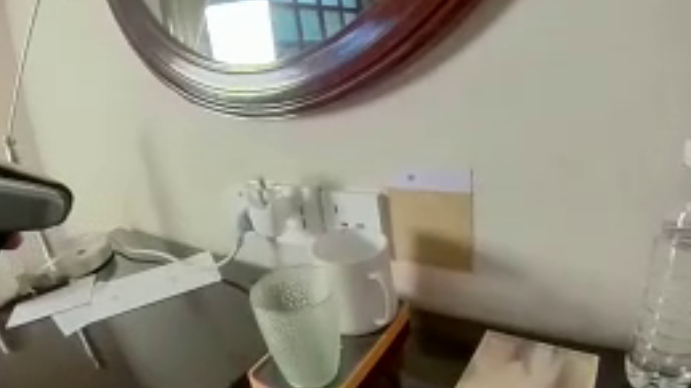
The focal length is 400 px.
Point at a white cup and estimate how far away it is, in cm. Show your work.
Pixel: (354, 256)
Opposite edges: (343, 230), (379, 327)
Apparent size = √((379 − 343)² + (327 − 230)²) = 103 px
Real size ≈ 11.3 cm
Depth = focal length × real size / apparent size = 400 × 11.3 / 103 = 43.9 cm
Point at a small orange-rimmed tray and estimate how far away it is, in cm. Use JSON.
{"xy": [368, 349], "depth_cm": 39.1}
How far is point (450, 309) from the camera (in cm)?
45.9
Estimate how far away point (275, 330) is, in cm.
33.7
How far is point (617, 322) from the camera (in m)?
0.339
